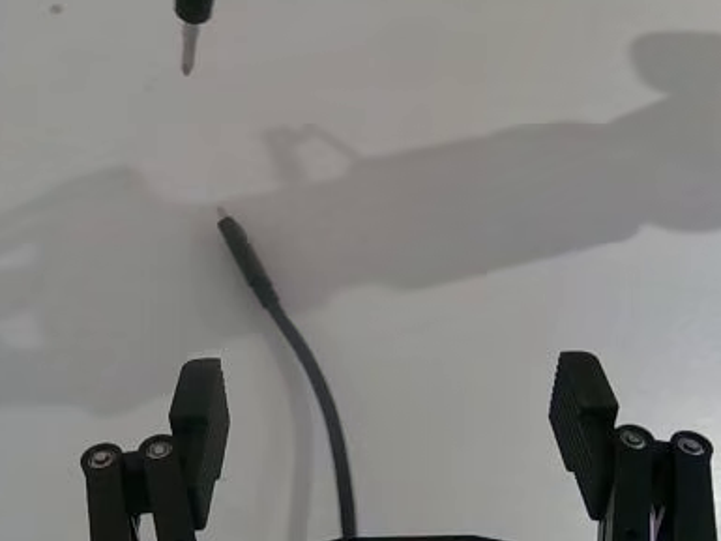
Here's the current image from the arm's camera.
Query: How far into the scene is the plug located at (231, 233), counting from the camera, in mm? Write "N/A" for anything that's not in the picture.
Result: About 363 millimeters.
